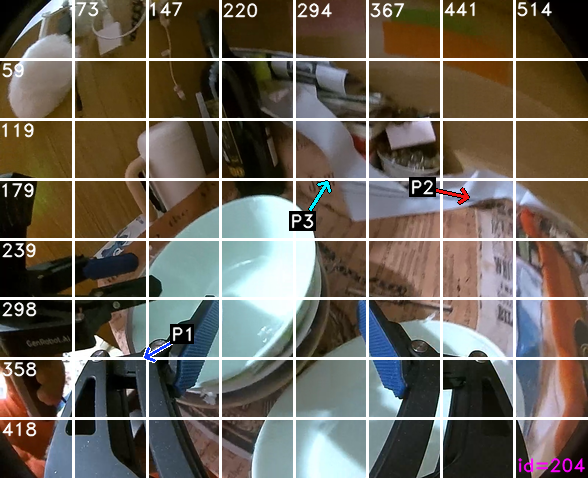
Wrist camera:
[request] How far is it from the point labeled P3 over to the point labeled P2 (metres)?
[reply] about 0.218 m
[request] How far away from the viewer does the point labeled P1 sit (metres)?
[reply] about 0.062 m
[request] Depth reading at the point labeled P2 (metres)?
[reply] about 0.254 m
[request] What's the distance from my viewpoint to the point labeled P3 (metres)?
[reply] about 0.281 m
